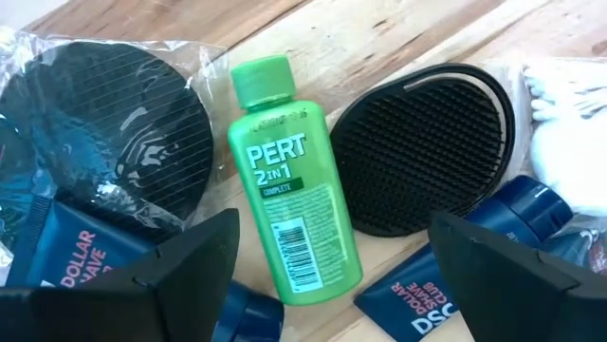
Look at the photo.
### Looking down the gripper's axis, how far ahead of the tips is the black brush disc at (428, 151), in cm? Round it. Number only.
4

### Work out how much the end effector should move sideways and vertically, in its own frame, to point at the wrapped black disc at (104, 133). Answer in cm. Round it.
8 left, 3 up

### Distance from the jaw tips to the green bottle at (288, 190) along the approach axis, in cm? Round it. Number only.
1

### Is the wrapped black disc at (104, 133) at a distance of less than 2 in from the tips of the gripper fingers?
no

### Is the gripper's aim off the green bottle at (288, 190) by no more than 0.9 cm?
no

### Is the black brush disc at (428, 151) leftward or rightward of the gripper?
right

